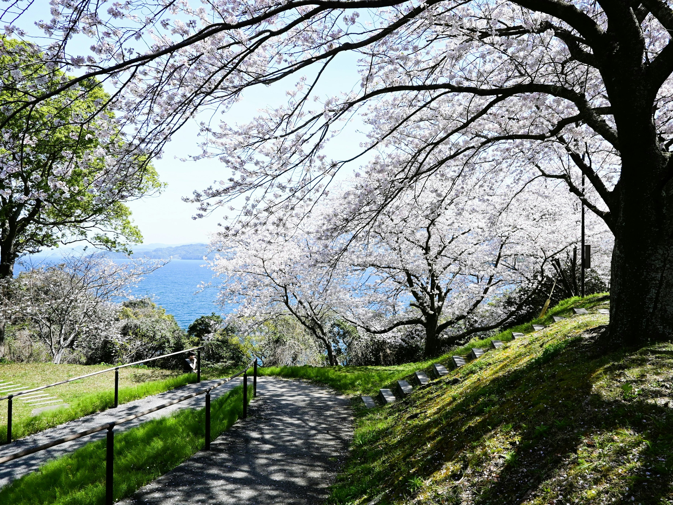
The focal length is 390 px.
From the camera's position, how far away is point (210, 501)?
410cm

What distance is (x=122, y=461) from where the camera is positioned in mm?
4849

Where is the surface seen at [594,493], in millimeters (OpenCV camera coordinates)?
(1642, 1534, 2451)

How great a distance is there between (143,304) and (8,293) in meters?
11.2

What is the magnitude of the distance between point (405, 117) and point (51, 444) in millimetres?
5600

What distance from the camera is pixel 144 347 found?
18899mm

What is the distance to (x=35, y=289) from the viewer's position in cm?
1586

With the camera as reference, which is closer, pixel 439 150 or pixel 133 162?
pixel 133 162

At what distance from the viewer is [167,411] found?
25.7ft

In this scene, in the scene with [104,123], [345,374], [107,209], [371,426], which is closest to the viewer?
[104,123]

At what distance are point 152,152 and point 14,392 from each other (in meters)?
8.74

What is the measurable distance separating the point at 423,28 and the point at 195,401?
8.05 meters

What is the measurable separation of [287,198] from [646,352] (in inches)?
182

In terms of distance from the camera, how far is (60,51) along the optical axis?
144 inches

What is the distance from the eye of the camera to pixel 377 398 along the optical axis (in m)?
8.39

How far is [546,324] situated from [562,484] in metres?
6.85

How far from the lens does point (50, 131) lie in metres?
4.09

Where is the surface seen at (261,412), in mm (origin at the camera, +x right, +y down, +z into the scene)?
(-1468, 3157, 7840)

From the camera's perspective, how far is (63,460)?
4.90m

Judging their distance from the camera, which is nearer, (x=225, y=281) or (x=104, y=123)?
(x=104, y=123)

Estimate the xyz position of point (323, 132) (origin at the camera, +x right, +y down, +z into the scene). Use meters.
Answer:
(-0.16, -1.54, 5.06)

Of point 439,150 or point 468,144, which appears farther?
point 439,150

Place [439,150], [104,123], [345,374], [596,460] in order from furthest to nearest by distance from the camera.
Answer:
[345,374], [439,150], [104,123], [596,460]
